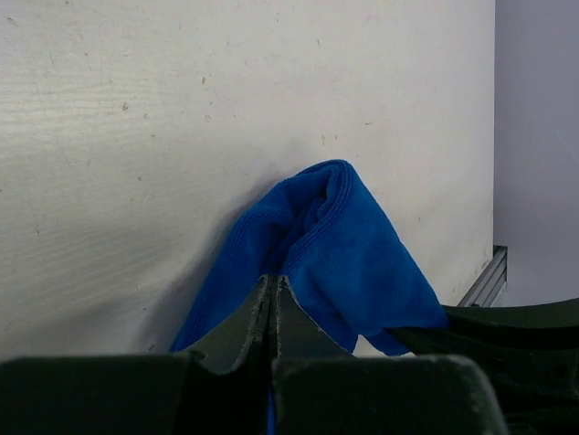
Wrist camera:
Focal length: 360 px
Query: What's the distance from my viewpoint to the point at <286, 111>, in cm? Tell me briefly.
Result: Somewhere near 22.6 cm.
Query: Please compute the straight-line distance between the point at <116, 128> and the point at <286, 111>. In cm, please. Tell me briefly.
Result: They're about 10.7 cm apart.
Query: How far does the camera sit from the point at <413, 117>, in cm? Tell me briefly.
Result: 35.7 cm.
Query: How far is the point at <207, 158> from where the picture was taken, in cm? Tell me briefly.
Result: Depth: 18.6 cm.
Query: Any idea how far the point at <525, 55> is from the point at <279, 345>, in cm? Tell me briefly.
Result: I'd say 69.0 cm.
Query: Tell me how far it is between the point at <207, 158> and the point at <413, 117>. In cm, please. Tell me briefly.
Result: Roughly 24.9 cm.
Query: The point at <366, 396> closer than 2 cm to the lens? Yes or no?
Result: No
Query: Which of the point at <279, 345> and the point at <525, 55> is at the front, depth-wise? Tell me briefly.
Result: It's the point at <279, 345>.
